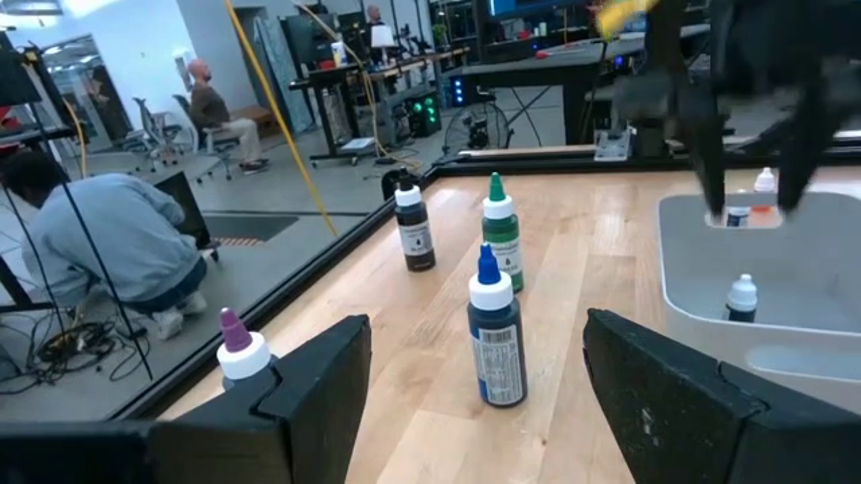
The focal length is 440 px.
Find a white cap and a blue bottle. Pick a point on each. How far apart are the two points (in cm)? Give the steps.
White cap: pixel (743, 293), depth ≈ 30.9 cm
Blue bottle: pixel (494, 308), depth ≈ 27.3 cm
Offset in the image plane ≈ 18.4 cm
Depth offset = 30.9 - 27.3 = 3.6 cm
Straight-line distance = sqrt(offset in the image plane^2 + depth offset^2) = sqrt(18.4^2 + 3.6^2) = 18.7 cm
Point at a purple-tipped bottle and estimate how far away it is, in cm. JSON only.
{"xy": [244, 354], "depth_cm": 25.2}
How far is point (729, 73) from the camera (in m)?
0.270
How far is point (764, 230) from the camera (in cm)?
36.5
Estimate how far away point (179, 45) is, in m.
4.521
